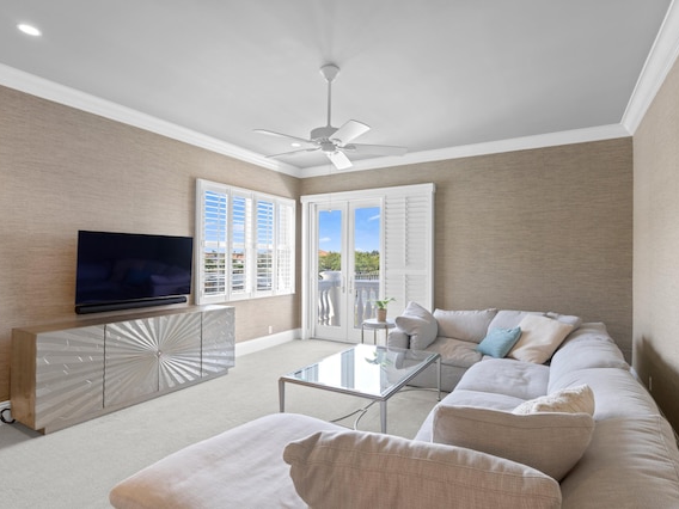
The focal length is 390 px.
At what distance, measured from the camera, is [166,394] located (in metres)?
3.75

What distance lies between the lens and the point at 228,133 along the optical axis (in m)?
4.53

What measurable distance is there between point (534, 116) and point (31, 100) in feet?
14.8

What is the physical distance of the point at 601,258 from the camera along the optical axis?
413 cm

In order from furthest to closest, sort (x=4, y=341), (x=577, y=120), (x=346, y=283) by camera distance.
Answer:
1. (x=346, y=283)
2. (x=577, y=120)
3. (x=4, y=341)

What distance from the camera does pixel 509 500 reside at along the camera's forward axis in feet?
2.73

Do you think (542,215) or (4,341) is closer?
(4,341)

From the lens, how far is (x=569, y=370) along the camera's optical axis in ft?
7.89

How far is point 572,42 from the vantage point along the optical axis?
2570mm

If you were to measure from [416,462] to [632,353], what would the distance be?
4201mm

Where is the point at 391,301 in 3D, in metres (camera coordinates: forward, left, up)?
(5.38, -0.72, -0.65)

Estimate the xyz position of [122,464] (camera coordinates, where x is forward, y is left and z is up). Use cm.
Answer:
(252, 138, -133)

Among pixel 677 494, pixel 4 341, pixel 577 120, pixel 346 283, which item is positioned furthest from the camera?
pixel 346 283

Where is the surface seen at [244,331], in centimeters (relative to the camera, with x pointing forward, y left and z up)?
(521, 126, -102)

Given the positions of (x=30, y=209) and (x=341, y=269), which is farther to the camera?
(x=341, y=269)

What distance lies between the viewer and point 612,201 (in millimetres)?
4087

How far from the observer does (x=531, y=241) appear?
4489mm

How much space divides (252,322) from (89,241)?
2.39 metres

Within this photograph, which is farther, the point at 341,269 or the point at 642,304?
the point at 341,269

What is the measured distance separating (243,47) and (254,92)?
728mm

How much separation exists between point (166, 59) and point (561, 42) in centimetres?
276

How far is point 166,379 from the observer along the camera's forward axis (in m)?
3.74

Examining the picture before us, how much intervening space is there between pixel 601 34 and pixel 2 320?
4765 millimetres
